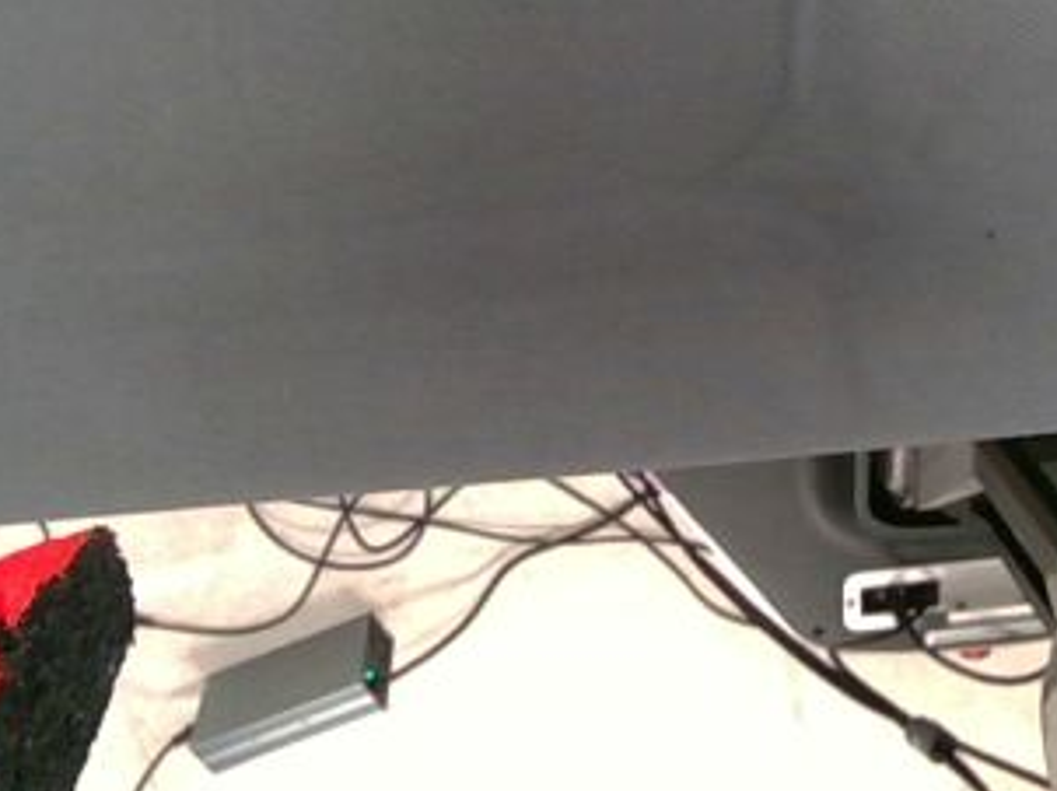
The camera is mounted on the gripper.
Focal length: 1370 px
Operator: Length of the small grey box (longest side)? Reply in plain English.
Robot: About 0.7ft, I think.
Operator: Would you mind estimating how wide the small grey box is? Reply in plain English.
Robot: Close to 0.3ft.
